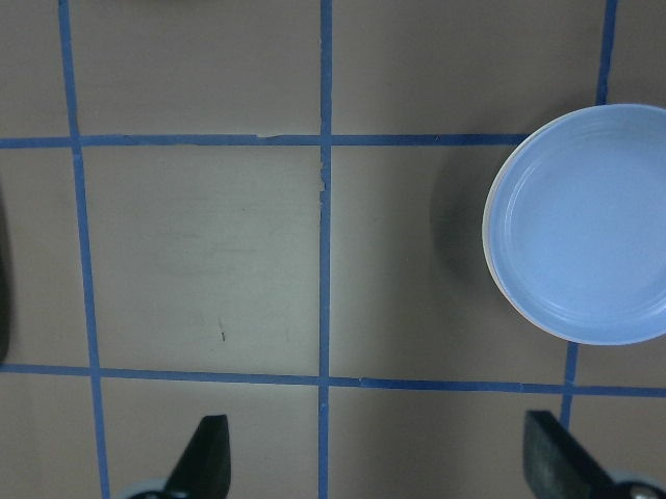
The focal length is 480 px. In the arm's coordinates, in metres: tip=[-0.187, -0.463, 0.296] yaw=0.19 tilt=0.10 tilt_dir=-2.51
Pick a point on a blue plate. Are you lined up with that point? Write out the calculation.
Blue plate: pixel (574, 217)
Going straight down, the gripper lands at: (379, 261)
Offset right in the image: about 0.176 m
Offset up in the image: about 0.040 m
Image right, in the arm's axes = (cos(yaw), sin(yaw)) = (cos(0.19), sin(0.19)) = (0.982, 0.189)
Image up, in the arm's axes = (-sin(yaw), cos(yaw)) = (-0.189, 0.982)
Move = offset right * image right + offset up * image up = 0.176 * (0.982, 0.189) + 0.040 * (-0.189, 0.982) = (0.165, 0.073) m
Target = tip + move = (-0.187, -0.463) + (0.165, 0.073) = (-0.022, -0.390) m
Length of the move = sqrt(0.165^2 + 0.073^2) = 0.180 m
Lined up (within 0.02 m)? 0.180 >= 0.02, so no
